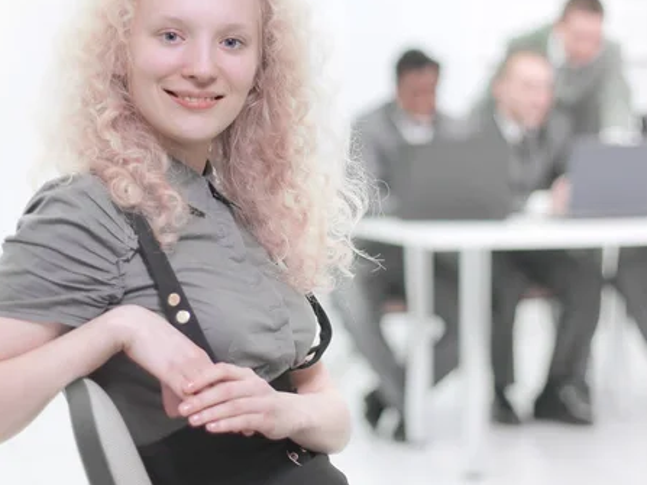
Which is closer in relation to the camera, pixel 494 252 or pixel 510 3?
pixel 494 252

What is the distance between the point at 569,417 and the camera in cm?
367

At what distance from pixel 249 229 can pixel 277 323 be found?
119 millimetres

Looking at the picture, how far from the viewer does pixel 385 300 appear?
3.54m

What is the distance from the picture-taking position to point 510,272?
377cm

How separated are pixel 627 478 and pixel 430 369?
2.16 feet

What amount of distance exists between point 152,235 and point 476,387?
2.17m

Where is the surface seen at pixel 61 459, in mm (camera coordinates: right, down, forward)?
(-760, 630, 3320)

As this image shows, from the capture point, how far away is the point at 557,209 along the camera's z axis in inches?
140

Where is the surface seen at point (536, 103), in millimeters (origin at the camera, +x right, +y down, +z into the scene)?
(754, -492, 4005)

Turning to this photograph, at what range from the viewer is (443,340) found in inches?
139

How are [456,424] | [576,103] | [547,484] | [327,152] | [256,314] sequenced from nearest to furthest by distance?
[256,314]
[327,152]
[547,484]
[456,424]
[576,103]

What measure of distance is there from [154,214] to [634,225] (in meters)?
2.47

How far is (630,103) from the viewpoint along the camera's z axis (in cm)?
468

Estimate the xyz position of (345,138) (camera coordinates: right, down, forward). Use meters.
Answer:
(0.02, -0.11, 1.19)

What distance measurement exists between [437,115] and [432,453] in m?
1.28

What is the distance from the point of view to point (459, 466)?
10.5ft

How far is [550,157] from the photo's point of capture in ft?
13.4

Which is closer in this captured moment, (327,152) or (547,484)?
(327,152)

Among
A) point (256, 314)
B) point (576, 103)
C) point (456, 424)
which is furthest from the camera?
point (576, 103)

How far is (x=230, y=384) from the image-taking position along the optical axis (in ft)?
3.00

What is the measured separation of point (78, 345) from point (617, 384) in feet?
10.7

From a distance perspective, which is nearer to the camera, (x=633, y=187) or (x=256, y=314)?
(x=256, y=314)
